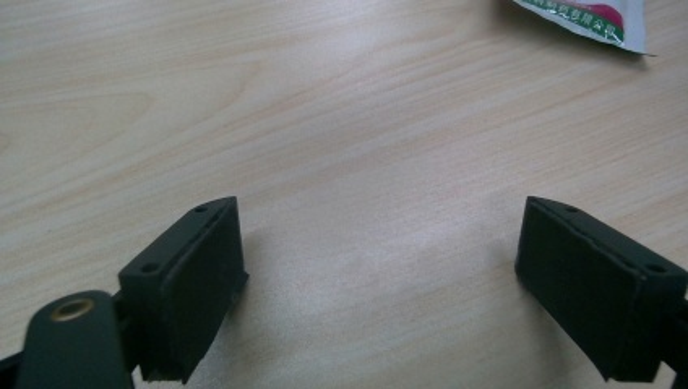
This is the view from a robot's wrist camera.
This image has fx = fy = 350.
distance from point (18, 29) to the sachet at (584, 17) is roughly 24.0 cm
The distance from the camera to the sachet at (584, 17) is 14.3 cm.
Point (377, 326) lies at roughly 9.7 cm from the camera.
